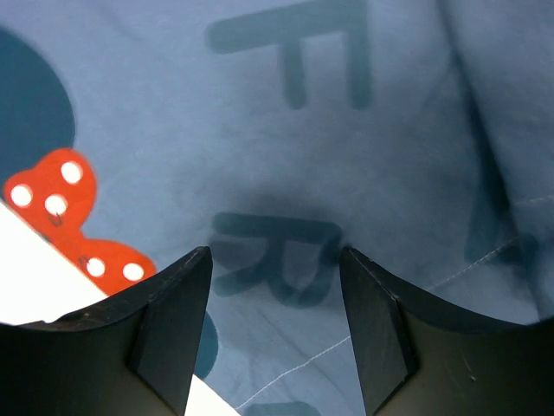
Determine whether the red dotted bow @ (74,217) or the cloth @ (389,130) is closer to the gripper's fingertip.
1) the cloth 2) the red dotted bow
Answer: 1
